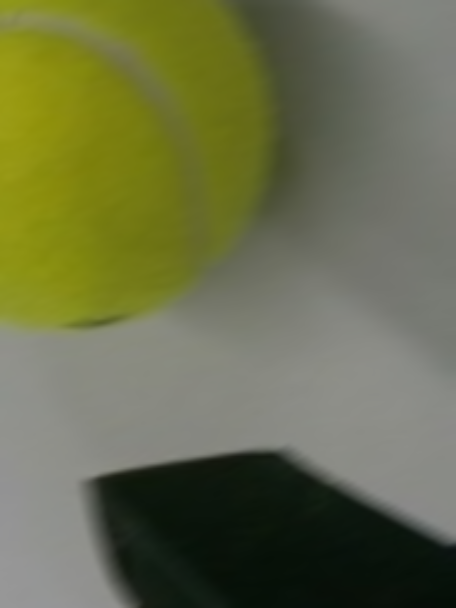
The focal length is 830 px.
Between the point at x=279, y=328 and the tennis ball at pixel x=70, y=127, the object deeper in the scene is the point at x=279, y=328.
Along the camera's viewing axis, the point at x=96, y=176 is 11.1 cm out.
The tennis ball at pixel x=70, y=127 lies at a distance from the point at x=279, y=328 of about 6.6 cm.
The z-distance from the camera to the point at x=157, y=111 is 11.2 cm.
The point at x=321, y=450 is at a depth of 15.7 cm.
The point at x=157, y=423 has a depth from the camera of 17.4 cm.
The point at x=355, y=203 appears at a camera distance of 15.1 cm.
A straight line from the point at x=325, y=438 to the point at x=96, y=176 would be 7.1 cm long.
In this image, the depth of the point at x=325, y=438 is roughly 15.7 cm.
